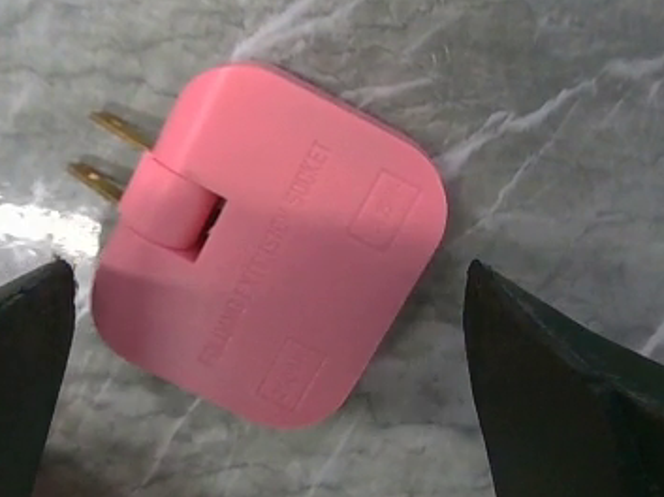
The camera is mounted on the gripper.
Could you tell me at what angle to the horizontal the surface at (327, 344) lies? Approximately 2 degrees
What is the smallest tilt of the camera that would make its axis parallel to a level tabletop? Approximately 73 degrees
